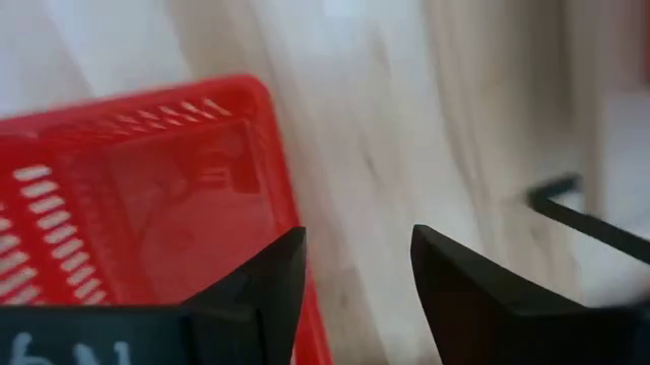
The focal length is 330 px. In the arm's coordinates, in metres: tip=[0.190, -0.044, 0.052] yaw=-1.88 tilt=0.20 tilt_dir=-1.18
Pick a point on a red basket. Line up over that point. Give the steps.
Red basket: pixel (143, 173)
Where the gripper would land: (324, 189)
Gap right in the picture ~ -0.090 m
Gap up in the picture ~ 0.011 m
Picture right, in the arm's axes = (cos(yaw), sin(yaw)) = (cos(-1.88), sin(-1.88)) = (-0.304, -0.953)
Picture up, in the arm's axes = (-sin(yaw), cos(yaw)) = (0.953, -0.304)
Move = gap right * picture right + gap up * picture up = -0.090 * (-0.304, -0.953) + 0.011 * (0.953, -0.304) = (0.038, 0.082) m
Target = tip + move = (0.190, -0.044) + (0.038, 0.082) = (0.228, 0.038) m
Distance to move = sqrt(0.038**2 + 0.082**2) = 0.090 m
Lined up before the move (within 0.02 m)? 0.090 >= 0.02, so no
